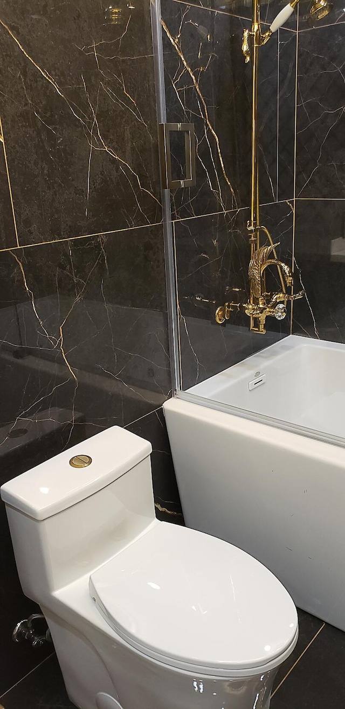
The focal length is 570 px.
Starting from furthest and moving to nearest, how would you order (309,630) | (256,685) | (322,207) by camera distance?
(322,207), (309,630), (256,685)

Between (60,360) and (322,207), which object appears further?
(322,207)

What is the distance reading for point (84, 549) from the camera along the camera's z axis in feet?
4.53

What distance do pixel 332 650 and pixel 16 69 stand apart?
5.69 ft

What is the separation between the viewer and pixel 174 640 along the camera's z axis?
114 cm

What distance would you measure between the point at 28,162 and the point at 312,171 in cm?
117

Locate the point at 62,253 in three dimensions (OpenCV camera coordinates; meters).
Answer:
(-0.28, -0.26, 1.46)

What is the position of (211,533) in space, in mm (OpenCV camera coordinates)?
(132, 602, 1916)

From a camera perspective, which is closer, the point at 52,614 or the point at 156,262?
the point at 52,614

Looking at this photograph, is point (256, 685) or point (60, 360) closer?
point (256, 685)

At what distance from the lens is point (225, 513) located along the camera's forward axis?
183 cm

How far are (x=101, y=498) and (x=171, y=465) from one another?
62cm

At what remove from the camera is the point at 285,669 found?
160 centimetres

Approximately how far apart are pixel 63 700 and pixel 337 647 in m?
0.79

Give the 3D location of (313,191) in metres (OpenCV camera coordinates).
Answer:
(0.53, -0.61, 2.12)

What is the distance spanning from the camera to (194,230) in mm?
1789

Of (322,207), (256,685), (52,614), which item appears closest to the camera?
(256,685)

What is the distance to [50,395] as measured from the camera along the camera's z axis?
1521mm

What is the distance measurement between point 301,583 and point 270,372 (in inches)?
27.9

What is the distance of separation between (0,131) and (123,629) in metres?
1.11

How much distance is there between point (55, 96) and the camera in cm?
136

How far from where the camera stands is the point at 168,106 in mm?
1644

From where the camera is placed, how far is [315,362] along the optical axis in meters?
2.17
